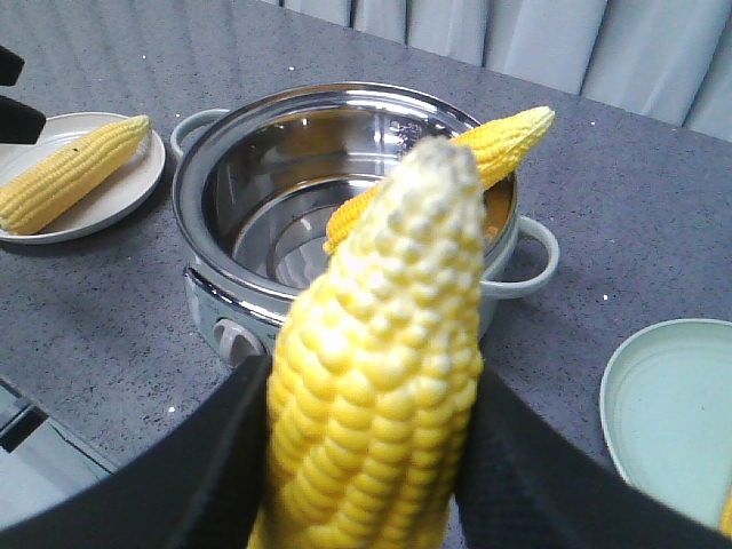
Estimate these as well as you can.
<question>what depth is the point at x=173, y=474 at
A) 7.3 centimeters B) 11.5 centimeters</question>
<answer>A) 7.3 centimeters</answer>
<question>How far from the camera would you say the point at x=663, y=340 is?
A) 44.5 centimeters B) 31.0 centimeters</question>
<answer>A) 44.5 centimeters</answer>
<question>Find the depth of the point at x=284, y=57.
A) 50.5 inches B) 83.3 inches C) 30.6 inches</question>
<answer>C) 30.6 inches</answer>
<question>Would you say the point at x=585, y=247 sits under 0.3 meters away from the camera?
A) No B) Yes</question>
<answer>A) No</answer>
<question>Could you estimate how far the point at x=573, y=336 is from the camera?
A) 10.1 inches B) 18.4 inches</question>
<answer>B) 18.4 inches</answer>
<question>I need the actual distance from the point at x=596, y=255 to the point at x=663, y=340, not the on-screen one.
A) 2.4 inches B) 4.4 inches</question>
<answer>B) 4.4 inches</answer>
